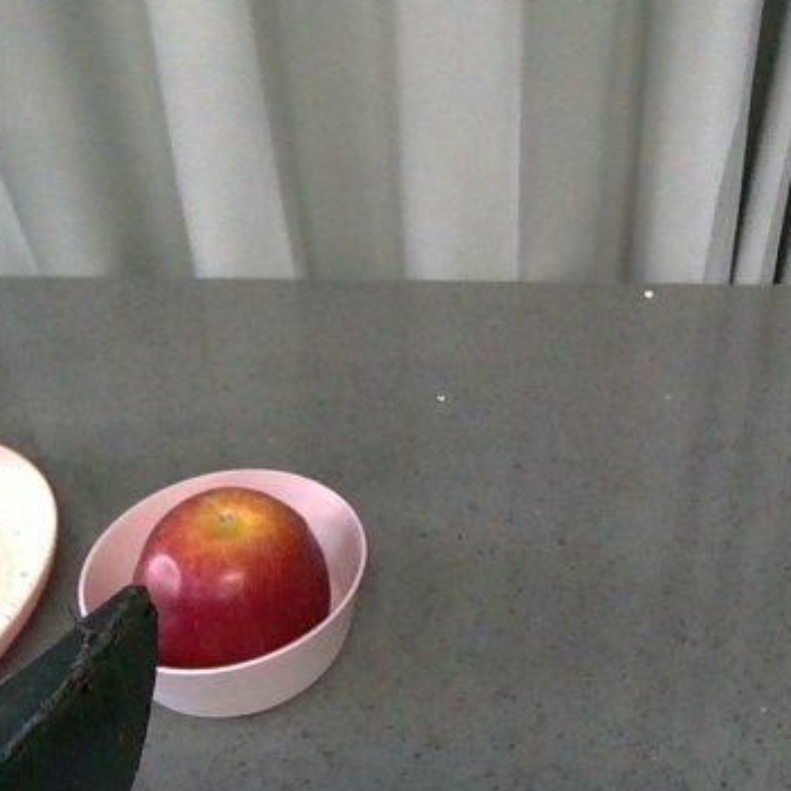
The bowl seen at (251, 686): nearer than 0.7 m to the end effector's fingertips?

yes

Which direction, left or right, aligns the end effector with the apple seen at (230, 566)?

My answer: left.

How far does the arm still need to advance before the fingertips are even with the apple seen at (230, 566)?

197 mm more.

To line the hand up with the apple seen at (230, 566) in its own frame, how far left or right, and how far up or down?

You'd move 96 mm left and 159 mm down.

